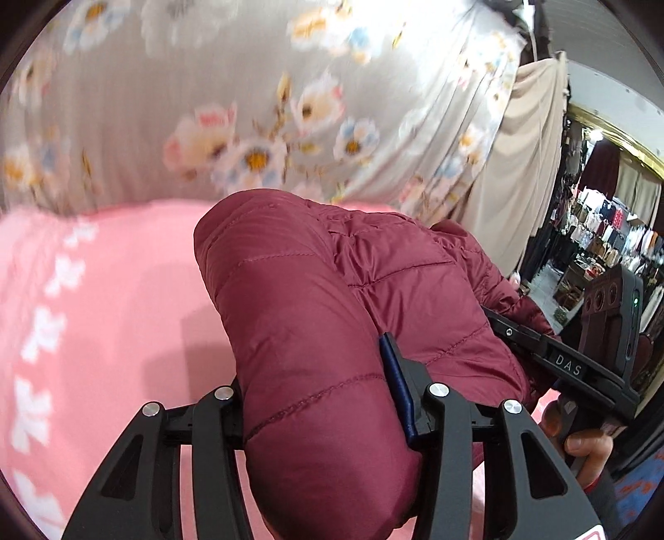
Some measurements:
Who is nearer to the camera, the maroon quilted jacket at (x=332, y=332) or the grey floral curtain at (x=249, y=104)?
Should be the maroon quilted jacket.

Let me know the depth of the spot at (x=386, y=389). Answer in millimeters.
82 millimeters from the camera.

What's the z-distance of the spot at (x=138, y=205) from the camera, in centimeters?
Roughly 51.3 centimeters from the viewpoint.

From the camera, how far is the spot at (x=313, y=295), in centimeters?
It's roughly 10.5 centimeters from the lens.

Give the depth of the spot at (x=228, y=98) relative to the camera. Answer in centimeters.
I'd estimate 43.2 centimeters.

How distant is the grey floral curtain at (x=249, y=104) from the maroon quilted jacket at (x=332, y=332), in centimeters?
I get 60.4 centimeters.

